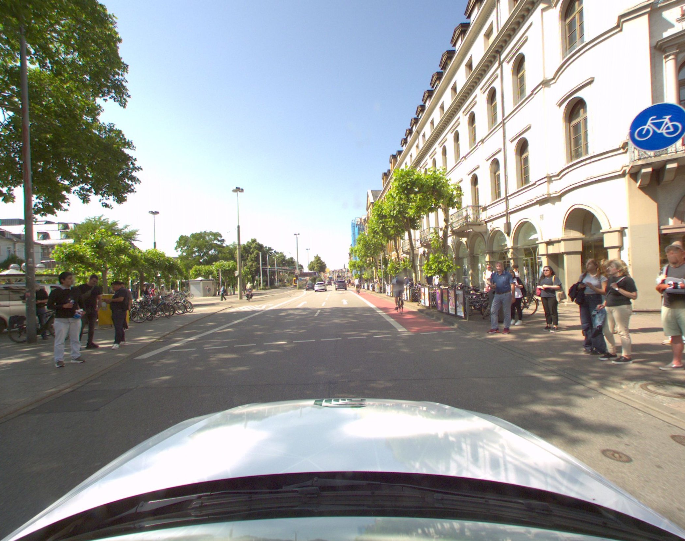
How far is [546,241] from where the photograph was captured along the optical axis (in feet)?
44.6

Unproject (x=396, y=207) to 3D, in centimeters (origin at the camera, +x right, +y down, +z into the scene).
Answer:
(272, -310, 1628)

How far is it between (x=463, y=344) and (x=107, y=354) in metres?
7.90

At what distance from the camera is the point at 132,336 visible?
9.42 metres

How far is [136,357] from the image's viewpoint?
6462 mm

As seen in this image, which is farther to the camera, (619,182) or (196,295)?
(196,295)

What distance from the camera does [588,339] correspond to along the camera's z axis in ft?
19.8

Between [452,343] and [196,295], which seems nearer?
[452,343]

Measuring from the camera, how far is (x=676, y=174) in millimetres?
9755

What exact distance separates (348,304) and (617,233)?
42.1 feet

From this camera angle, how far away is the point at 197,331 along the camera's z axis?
10462 mm

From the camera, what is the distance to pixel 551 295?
8117mm

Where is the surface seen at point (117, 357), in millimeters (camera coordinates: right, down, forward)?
(-4779, 1819, 6609)

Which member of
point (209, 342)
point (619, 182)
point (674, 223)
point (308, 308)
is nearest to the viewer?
point (209, 342)

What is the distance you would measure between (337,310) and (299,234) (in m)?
59.6

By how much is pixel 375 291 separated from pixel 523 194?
20851 millimetres

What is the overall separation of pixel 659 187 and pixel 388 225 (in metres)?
15.4

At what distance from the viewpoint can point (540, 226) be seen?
1404cm

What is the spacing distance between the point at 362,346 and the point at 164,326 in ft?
28.1

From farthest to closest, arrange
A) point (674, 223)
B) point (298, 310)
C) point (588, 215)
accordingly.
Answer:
point (298, 310)
point (588, 215)
point (674, 223)

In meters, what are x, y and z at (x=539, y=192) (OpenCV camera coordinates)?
(8.39, -3.27, 13.90)

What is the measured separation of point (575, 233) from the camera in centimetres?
1267
